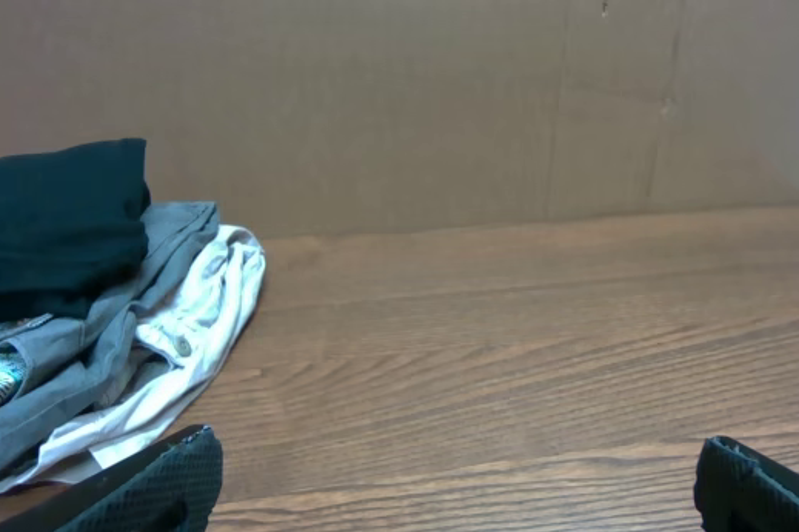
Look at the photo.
Relative to my gripper, is the black fabric located at (57, 202) on the left or the right? Reply in plain English.
My answer: left.
How far the fingers are from the cloth located at (188, 331)? (in centimetres) Roughly is fine. Reply in plain English.
Estimated at 35cm.
if the hand moves 40cm straight ahead, does it still fall short of the black fabric located at (57, 202)
Nope.
